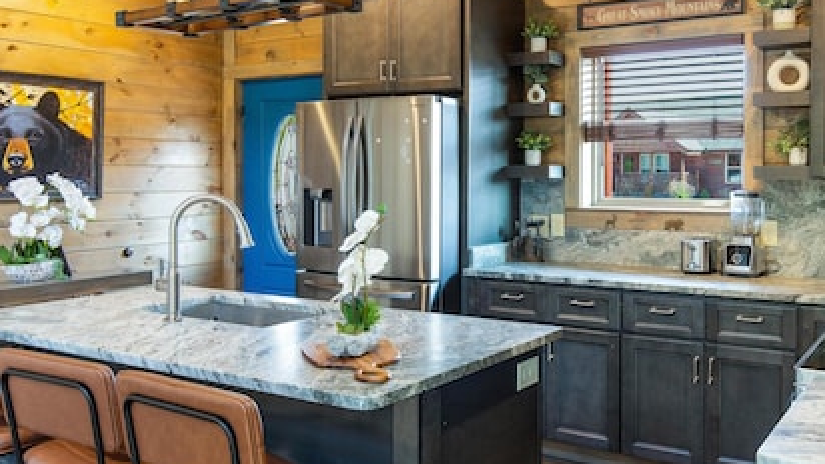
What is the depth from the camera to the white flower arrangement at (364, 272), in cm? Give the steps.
Opposite edges: (369, 209), (355, 335)
True size across the view ≈ 32.6 cm
Size in pixels = √((369 - 355)² + (335 - 209)²) = 127 px
Focal length ≈ 830 px
Distance = focal length × true size / size in pixels = 830 × 32.6 / 127 = 213.1 cm
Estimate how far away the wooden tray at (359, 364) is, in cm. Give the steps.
Opposite edges: (303, 358), (400, 353)
True size across the view ≈ 23.7 cm
Size in pixels = √((400 - 303)² + (358 - 353)²) = 97 px
Distance = focal length × true size / size in pixels = 830 × 23.7 / 97 = 202.8 cm
